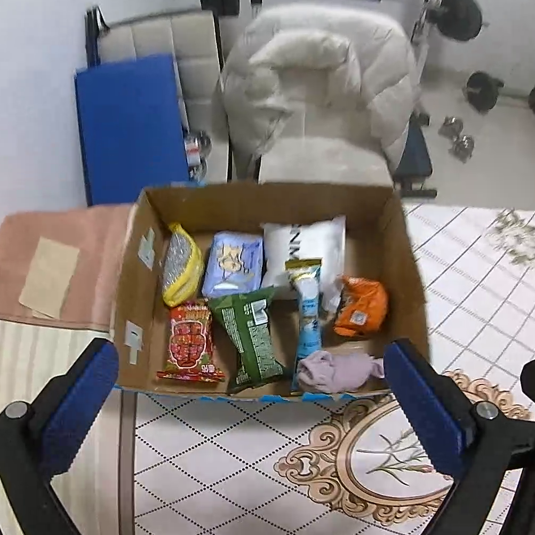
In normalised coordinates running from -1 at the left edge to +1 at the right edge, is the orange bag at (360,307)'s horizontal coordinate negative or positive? positive
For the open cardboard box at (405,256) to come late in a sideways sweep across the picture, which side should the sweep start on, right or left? left
